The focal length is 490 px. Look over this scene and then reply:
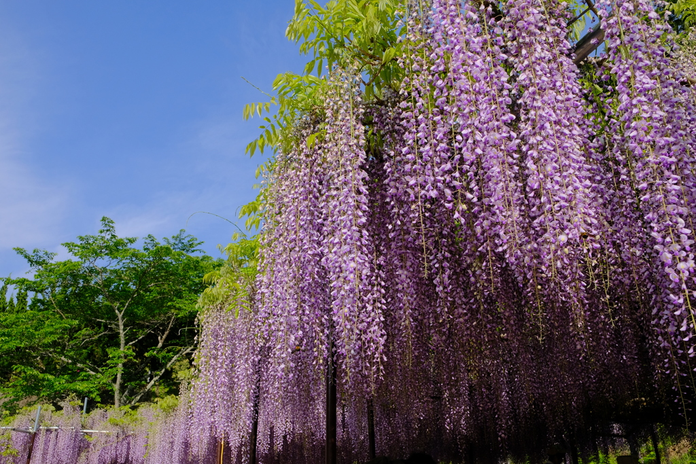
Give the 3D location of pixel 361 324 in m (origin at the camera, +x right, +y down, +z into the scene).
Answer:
(0.09, 0.64, 3.42)

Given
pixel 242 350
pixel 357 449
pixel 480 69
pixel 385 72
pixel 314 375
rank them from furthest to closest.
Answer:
pixel 357 449 > pixel 242 350 > pixel 314 375 > pixel 385 72 > pixel 480 69

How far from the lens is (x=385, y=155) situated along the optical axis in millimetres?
3643

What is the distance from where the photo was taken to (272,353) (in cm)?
488

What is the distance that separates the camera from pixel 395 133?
12.1 ft

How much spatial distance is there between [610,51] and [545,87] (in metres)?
0.40

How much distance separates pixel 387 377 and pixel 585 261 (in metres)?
1.74

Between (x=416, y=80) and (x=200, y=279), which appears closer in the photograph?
(x=416, y=80)

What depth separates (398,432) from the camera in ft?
23.3

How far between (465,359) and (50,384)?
17164mm

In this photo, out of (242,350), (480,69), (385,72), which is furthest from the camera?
(242,350)

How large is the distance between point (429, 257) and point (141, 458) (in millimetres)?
11681

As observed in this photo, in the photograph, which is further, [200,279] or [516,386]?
[200,279]

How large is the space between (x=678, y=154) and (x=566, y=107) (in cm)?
66

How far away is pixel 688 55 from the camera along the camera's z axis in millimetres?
3850

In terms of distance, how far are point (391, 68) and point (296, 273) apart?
1.77 m

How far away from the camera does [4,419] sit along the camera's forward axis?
13953mm

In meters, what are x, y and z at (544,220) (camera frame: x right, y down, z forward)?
(1.12, -0.07, 2.80)

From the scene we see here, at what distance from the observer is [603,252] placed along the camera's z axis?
354 centimetres

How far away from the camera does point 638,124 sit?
270 centimetres

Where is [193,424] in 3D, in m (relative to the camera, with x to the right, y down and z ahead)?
(-2.84, 3.54, 9.09)

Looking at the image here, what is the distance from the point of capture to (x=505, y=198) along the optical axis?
9.40ft

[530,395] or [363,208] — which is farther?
[530,395]
